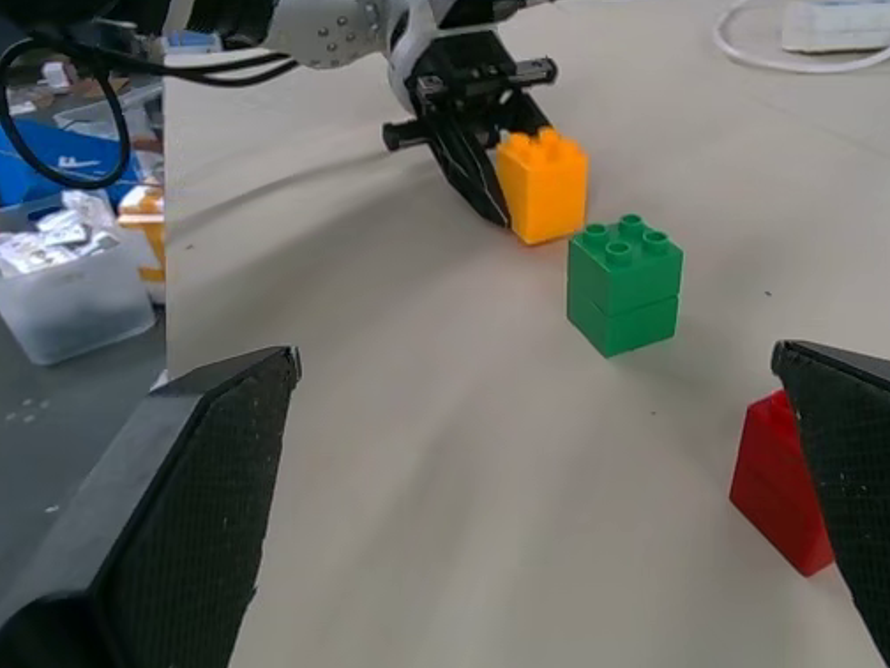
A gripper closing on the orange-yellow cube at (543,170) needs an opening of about 4.0 cm.
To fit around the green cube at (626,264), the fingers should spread 4.3 cm.
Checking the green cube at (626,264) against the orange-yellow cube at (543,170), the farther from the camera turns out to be the orange-yellow cube.
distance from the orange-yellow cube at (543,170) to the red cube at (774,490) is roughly 17.7 cm
